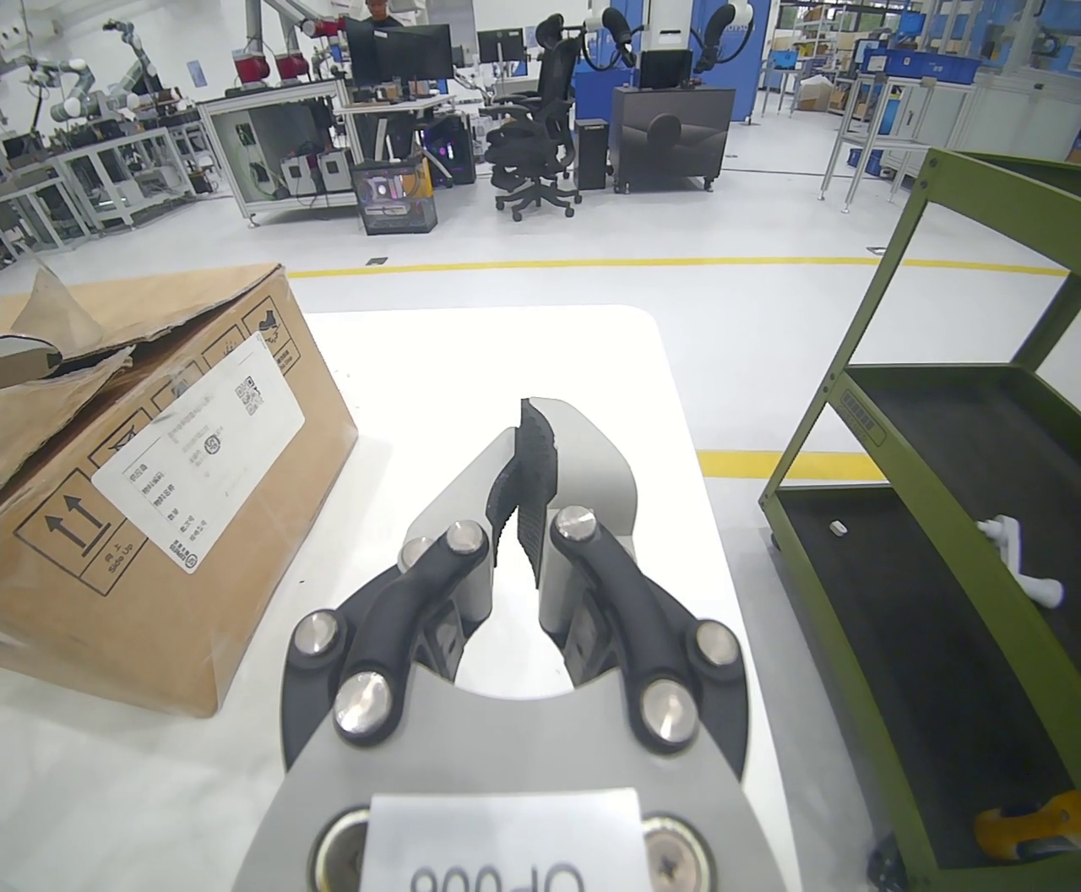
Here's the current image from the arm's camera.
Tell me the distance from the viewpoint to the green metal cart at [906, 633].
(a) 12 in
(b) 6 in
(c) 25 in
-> c
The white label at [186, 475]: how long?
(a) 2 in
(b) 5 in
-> b
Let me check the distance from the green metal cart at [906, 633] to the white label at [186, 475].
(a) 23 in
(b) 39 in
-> b
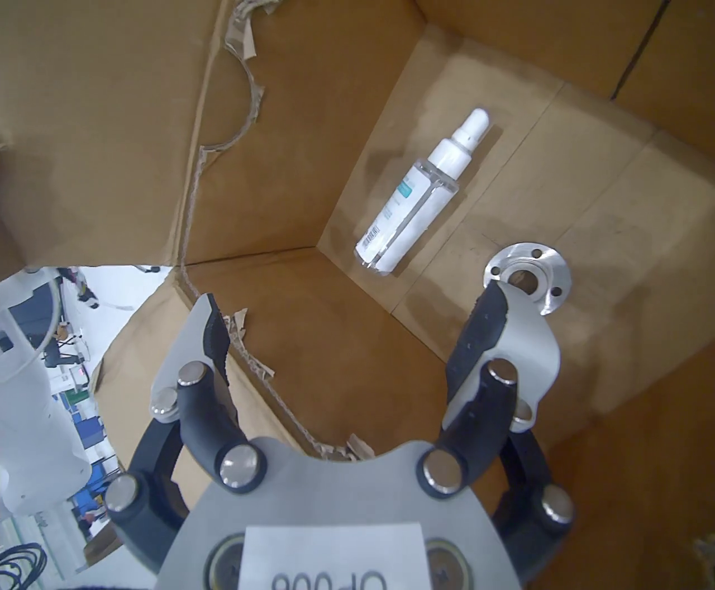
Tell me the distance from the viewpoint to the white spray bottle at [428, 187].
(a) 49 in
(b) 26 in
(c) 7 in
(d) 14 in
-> c
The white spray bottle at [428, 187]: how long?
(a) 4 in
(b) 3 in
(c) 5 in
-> c
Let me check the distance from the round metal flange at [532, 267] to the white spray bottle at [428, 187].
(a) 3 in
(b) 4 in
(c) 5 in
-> b
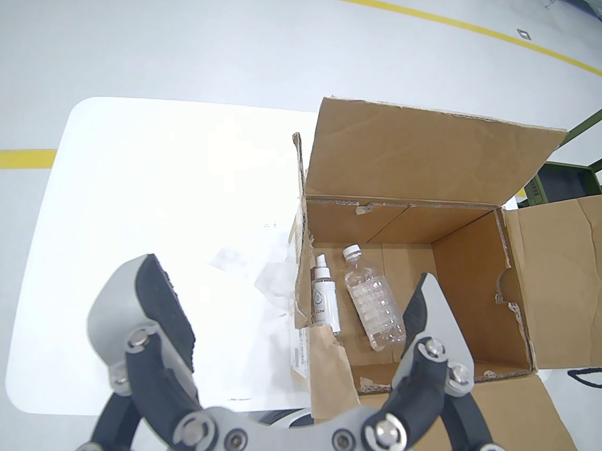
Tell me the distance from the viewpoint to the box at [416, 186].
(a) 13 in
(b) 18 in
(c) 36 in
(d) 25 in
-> a
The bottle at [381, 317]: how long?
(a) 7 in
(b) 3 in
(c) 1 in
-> a
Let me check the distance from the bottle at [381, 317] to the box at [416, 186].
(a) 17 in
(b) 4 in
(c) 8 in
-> c
